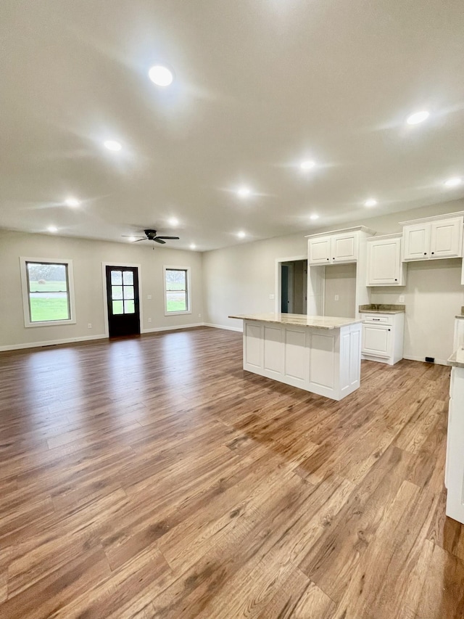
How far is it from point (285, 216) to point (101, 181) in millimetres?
3277

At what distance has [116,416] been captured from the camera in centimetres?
284

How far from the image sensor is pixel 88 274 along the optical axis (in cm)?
710

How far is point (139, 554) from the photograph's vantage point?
1.34m

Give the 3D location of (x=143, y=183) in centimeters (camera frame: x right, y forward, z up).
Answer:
(-121, 349, 172)

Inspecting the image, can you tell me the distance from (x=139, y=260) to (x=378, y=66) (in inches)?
290

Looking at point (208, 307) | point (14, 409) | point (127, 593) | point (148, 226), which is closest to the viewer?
point (127, 593)

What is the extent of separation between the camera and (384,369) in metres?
4.24

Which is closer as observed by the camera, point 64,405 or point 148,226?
point 64,405

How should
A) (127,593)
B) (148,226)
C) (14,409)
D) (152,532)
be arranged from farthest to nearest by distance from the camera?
(148,226) → (14,409) → (152,532) → (127,593)

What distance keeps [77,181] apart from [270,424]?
151 inches

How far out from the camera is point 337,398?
311 centimetres

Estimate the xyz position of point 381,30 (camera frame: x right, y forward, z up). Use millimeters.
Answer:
(842, 1439, 1565)

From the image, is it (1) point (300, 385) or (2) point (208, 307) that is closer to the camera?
(1) point (300, 385)

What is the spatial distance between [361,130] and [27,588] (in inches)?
149

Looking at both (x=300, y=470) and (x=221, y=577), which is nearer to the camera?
(x=221, y=577)

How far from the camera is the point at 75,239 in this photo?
6.86 m

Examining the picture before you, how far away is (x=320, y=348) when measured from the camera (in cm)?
322

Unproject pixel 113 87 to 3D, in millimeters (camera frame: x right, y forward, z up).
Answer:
(-831, 1794, 1555)

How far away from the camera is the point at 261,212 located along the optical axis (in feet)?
15.6

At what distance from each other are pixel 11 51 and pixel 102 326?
670cm

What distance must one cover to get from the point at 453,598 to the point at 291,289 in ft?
24.0

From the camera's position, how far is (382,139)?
2.47 m
